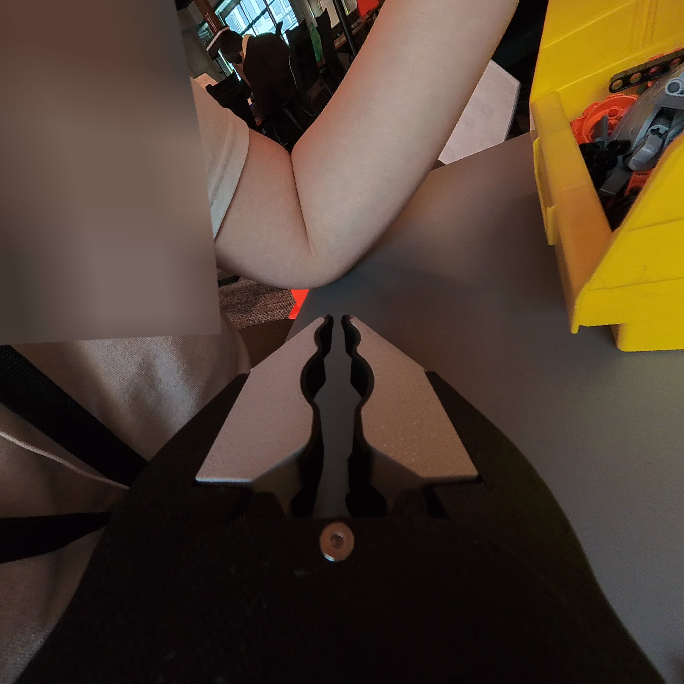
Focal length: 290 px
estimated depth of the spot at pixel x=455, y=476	65 mm
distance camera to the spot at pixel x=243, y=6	4373 mm
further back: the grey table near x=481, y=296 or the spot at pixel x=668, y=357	the grey table near x=481, y=296
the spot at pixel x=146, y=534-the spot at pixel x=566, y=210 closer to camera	the spot at pixel x=146, y=534
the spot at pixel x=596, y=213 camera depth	122 mm
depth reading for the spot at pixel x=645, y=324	111 mm
